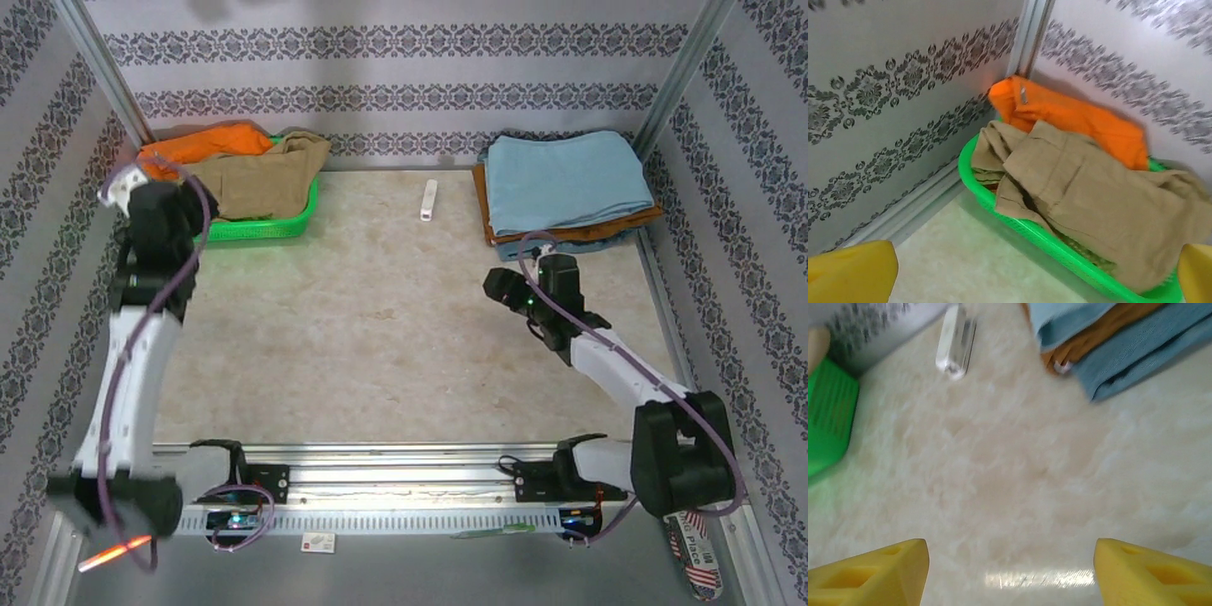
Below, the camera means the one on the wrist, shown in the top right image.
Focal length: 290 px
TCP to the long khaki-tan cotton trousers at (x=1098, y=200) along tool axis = 29.2 centimetres
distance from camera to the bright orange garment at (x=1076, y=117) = 49.9 centimetres
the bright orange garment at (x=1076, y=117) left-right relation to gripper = right
